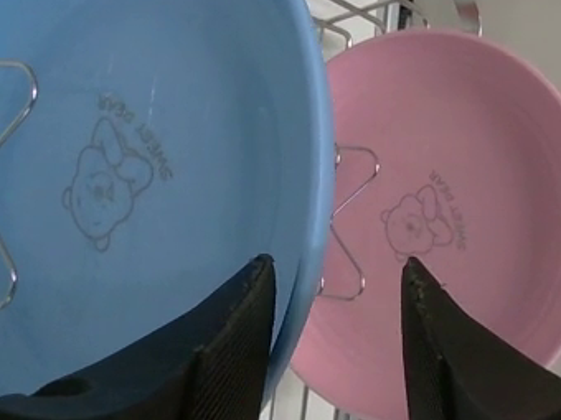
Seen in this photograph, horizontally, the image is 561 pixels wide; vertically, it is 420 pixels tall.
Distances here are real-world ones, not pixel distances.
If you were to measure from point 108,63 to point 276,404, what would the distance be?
0.949 feet

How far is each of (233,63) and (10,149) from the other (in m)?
0.10

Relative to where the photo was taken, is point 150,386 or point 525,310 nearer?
point 150,386

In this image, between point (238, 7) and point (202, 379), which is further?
point (238, 7)

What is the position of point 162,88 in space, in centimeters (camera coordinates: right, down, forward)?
(-3.4, -3.6, 19.5)

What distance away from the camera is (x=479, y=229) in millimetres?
320

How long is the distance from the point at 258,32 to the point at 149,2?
4.8 cm

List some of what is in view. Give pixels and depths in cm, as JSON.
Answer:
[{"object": "pink plate", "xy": [495, 208], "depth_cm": 31.3}, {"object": "light blue plate", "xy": [84, 124], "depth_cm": 21.4}]

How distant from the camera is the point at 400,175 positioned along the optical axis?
345 mm

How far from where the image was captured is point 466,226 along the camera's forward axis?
32.5 cm

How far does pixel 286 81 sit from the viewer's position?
154mm

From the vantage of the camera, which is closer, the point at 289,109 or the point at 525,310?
the point at 289,109

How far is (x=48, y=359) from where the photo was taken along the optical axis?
210 mm

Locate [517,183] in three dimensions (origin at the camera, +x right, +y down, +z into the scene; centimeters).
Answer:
(11.5, -1.3, 30.3)

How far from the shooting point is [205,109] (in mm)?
184

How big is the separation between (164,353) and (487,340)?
4.6 cm

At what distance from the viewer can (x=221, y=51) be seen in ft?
0.58

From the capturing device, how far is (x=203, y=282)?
0.18 m
